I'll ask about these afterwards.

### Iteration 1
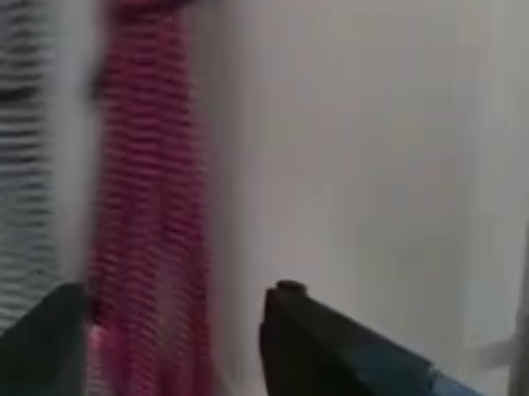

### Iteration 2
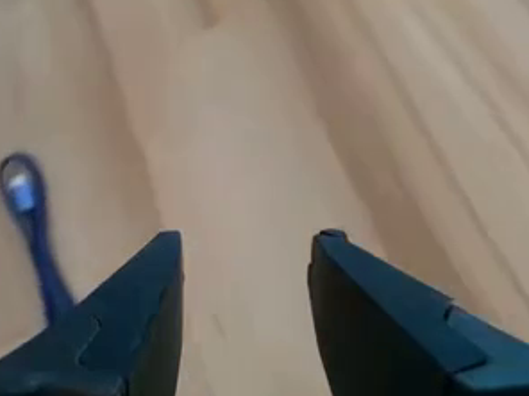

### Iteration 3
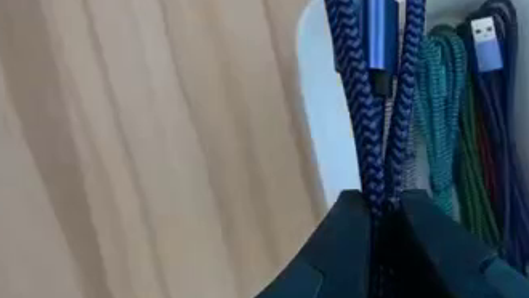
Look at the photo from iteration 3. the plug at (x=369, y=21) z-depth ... 0.10 m
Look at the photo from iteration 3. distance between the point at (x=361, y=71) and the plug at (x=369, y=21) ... 0.01 m
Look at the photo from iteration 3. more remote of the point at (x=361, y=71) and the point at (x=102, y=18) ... the point at (x=102, y=18)
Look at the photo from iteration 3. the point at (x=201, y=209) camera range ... 0.30 m
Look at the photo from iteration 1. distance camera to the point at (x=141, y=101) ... 0.13 m
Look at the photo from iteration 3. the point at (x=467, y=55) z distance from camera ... 0.27 m
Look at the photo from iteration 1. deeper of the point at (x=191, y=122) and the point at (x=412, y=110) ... the point at (x=412, y=110)
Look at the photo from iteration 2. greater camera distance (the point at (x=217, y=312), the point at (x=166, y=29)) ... the point at (x=166, y=29)
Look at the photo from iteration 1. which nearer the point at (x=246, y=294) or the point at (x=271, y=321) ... the point at (x=271, y=321)
